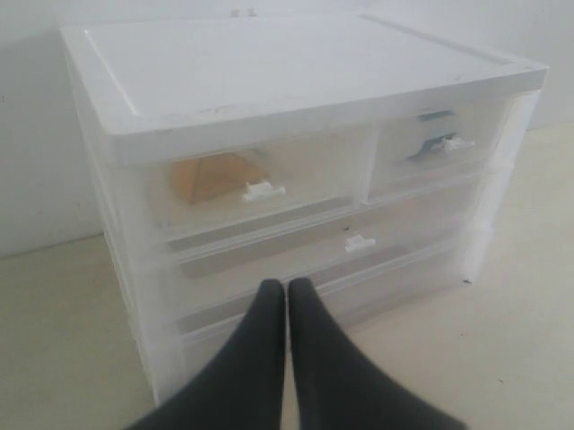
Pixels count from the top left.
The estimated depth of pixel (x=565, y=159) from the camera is 29.8 in.
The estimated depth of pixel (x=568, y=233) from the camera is 22.6 in.
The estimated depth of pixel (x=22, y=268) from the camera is 18.8 in.
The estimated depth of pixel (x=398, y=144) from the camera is 13.0 in.
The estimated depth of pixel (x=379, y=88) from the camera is 11.7 in.
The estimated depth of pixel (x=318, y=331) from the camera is 3.4 in.
